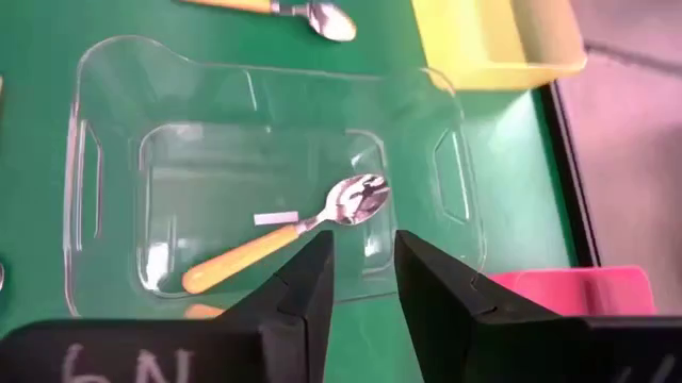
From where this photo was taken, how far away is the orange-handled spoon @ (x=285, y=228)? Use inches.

11.9 inches from the camera.

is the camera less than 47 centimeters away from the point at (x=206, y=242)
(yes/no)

yes

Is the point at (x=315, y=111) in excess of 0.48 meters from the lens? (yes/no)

no

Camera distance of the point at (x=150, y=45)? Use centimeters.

The camera is 30.3 centimeters from the point at (x=150, y=45).

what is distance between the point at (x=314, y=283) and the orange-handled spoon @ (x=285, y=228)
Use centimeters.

It's about 23.6 centimeters.

